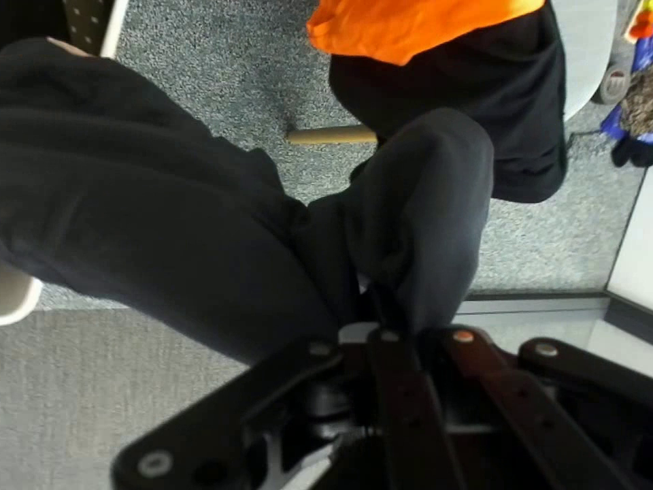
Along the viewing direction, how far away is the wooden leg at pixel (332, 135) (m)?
1.119 m
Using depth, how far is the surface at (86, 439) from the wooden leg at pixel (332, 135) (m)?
0.989 m
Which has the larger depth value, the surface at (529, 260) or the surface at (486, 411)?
the surface at (529, 260)
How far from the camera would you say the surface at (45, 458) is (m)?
1.237 m
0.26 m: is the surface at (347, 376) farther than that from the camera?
no
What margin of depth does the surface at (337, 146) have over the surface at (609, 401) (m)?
1.173 m
